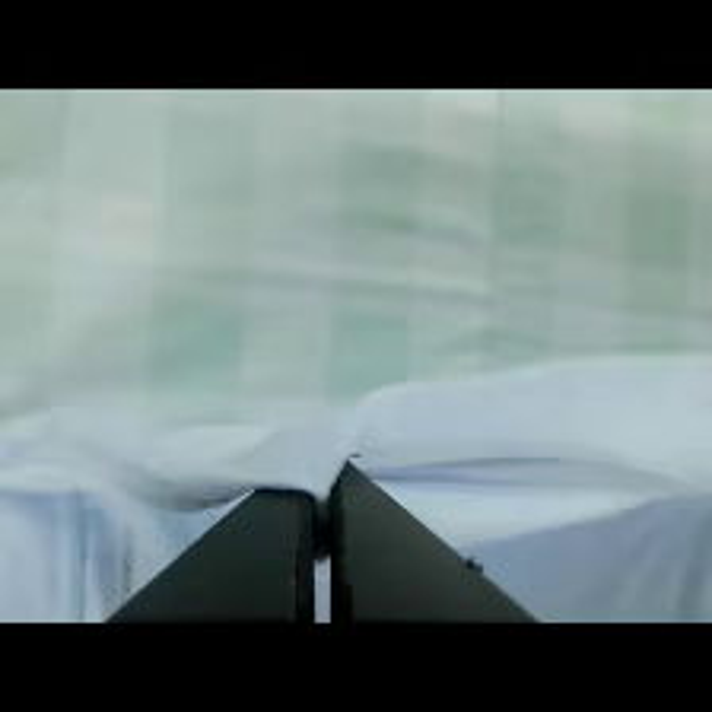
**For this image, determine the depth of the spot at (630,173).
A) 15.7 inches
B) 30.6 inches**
A

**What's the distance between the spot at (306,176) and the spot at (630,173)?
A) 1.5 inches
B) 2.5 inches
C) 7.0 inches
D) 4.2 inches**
C

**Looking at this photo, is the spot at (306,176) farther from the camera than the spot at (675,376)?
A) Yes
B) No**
B

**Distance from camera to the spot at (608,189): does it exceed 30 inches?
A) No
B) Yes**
A

